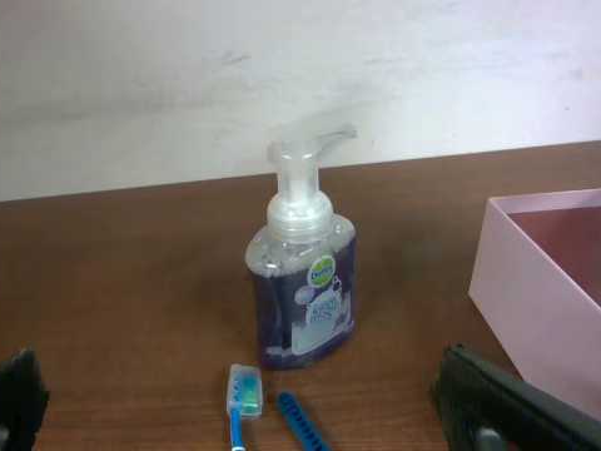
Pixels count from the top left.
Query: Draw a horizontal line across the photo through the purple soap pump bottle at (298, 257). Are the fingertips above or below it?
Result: below
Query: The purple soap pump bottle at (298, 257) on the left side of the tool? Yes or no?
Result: no
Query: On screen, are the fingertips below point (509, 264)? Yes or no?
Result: yes
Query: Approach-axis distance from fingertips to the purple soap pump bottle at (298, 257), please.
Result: approx. 0.149 m
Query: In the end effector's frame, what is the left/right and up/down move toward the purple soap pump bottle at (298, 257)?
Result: 0.036 m to the right and 0.057 m down
